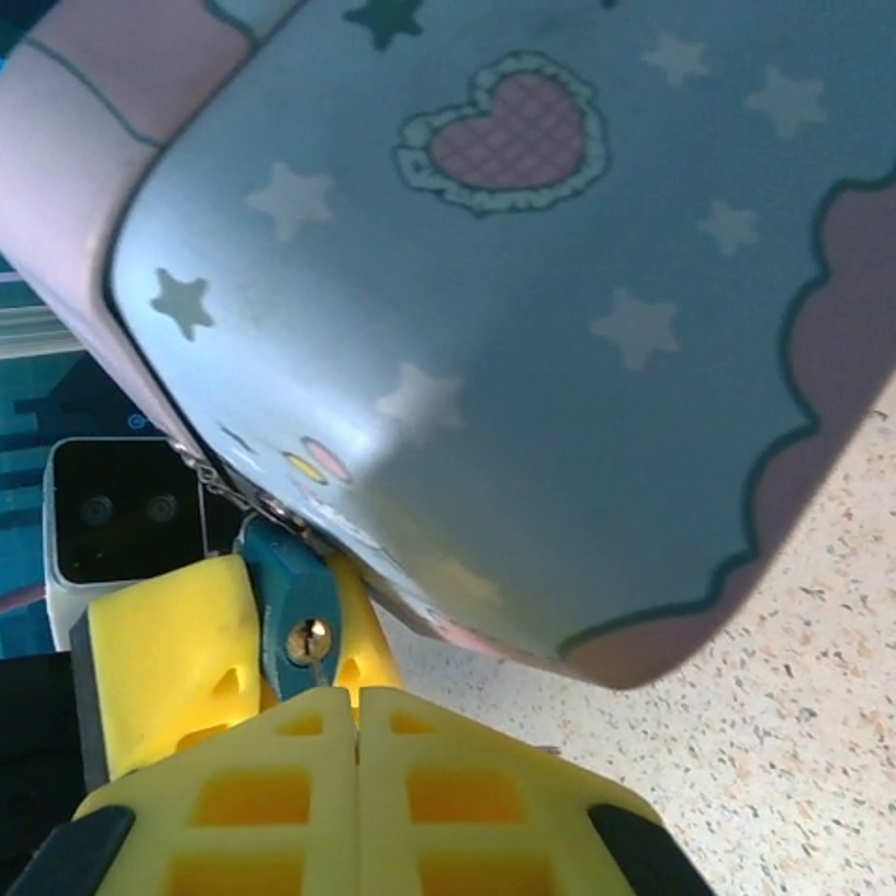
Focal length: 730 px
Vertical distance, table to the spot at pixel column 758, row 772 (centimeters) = 0.0
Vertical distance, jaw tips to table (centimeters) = 14.5
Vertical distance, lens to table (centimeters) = 17.0
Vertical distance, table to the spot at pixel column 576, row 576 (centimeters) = 13.7
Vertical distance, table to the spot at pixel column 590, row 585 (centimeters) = 13.6
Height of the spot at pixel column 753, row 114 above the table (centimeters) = 11.5
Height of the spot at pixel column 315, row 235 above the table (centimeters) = 15.2
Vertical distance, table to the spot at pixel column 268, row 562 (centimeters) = 14.7
